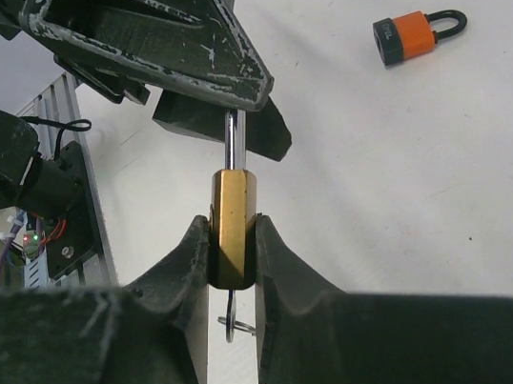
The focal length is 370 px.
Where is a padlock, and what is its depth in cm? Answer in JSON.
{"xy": [406, 36], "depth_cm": 31.5}
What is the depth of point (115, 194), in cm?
42.6
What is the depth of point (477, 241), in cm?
23.5
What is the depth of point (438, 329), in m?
0.032
